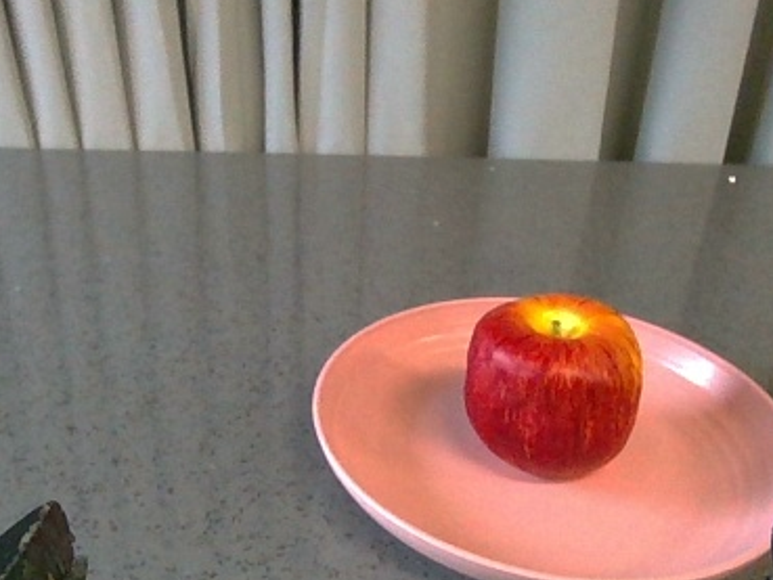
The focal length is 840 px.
### Should you shift left or right to be lined up with the apple?
right

### Along the direction of approach, how far does the plate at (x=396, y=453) lie ahead of the tips? (in mm) Leave out the unit.
203

### The apple: still ahead of the fingertips after they advance 80 millimetres in the direction they face? Yes or no?
Yes.

